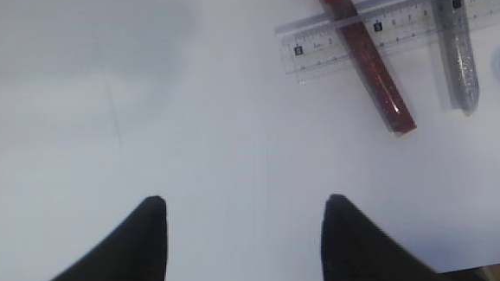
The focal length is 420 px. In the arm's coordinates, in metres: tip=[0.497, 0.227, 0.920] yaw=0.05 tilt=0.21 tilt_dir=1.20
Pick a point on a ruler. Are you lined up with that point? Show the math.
Ruler: at (403, 25)
Where the gripper would land: (221, 120)
Gap right in the image: about 0.112 m
Gap up in the image: about 0.060 m
Image right, in the arm's axes = (cos(yaw), sin(yaw)) = (cos(0.05), sin(0.05)) = (0.999, 0.050)
Image up, in the arm's axes = (-sin(yaw), cos(yaw)) = (-0.050, 0.999)
Move = gap right * image right + gap up * image up = 0.112 * (0.999, 0.050) + 0.060 * (-0.050, 0.999) = (0.109, 0.066) m
Target = tip + move = (0.497, 0.227) + (0.109, 0.066) = (0.606, 0.293) m
Length of the move = sqrt(0.109^2 + 0.066^2) = 0.127 m
Lined up (within 0.02 m)? 0.127 >= 0.02, so no
